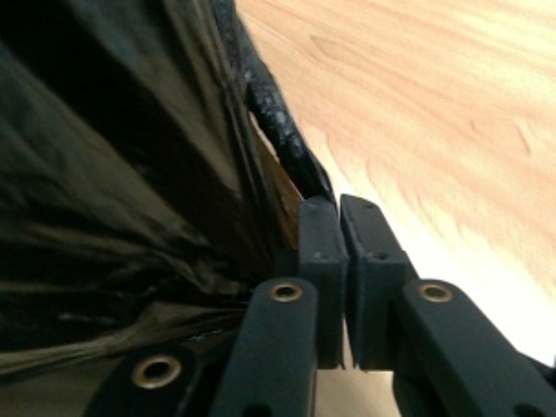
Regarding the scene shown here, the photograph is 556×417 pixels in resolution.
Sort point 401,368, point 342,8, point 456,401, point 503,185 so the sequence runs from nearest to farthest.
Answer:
point 456,401
point 401,368
point 503,185
point 342,8

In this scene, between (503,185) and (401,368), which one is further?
(503,185)

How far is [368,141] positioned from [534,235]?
0.089 m

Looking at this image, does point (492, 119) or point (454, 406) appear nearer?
point (454, 406)

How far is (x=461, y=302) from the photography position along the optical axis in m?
0.067

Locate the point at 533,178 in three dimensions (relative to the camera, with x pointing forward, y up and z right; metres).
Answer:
(0.170, 0.013, 0.114)

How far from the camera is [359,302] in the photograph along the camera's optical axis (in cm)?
7.9

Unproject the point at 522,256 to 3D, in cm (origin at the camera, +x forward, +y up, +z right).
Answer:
(15.5, -2.0, 9.9)

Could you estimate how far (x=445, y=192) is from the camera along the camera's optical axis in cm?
17.9

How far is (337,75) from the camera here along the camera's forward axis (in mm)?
238

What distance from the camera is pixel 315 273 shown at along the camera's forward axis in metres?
0.078

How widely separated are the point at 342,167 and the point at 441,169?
4.8 centimetres

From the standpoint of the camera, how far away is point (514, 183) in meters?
0.171

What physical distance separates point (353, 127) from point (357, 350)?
0.155m

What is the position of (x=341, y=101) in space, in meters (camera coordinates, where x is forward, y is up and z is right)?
(0.227, 0.062, 0.037)

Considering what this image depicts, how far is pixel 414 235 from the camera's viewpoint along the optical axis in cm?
17.4

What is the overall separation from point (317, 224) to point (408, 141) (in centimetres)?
12.4

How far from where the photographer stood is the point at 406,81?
0.721 ft

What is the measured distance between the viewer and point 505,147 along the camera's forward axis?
0.182m

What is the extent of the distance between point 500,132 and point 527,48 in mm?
61

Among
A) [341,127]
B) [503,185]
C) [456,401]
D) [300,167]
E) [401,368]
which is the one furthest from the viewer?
[341,127]

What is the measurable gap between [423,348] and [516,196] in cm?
13.8

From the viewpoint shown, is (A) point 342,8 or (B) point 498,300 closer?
(B) point 498,300
